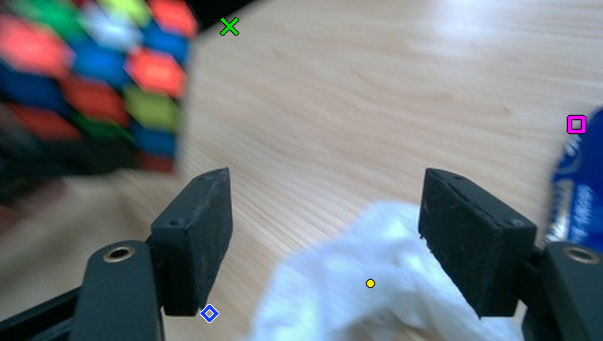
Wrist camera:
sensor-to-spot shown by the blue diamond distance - 17.2 cm
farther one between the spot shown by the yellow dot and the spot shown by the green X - The spot shown by the green X
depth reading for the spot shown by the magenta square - 19.1 cm
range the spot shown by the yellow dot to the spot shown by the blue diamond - 9.0 cm
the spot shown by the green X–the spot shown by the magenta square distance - 43.4 cm
